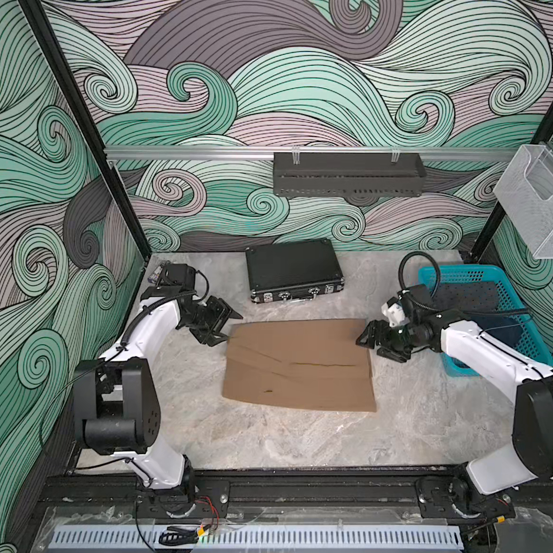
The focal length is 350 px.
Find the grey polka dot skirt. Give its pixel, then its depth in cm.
(473, 297), 103.0 cm
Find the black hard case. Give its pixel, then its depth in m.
(288, 271), 1.090 m
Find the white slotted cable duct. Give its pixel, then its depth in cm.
(59, 537), 71.3 cm
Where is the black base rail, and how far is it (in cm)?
(63, 492), 76.7 cm
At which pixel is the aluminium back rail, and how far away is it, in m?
(113, 153), 0.967 m
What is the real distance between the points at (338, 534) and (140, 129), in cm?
109.0
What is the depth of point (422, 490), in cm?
75.3
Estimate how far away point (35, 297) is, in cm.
76.0
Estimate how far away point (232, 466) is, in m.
0.80
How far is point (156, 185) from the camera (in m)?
1.07
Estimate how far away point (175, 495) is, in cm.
65.2
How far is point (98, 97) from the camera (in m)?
0.87
